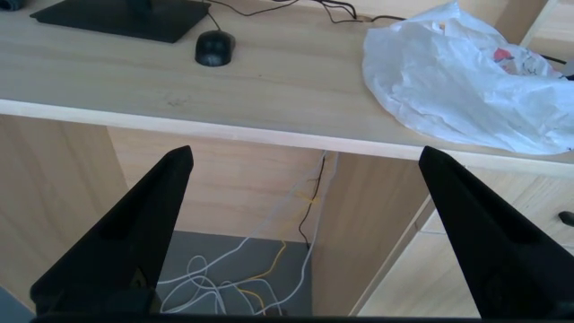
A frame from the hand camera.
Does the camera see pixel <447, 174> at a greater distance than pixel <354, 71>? Nope
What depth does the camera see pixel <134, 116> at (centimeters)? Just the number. 29.7
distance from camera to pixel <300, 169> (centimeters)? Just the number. 100.3
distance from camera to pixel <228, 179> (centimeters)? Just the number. 105.0
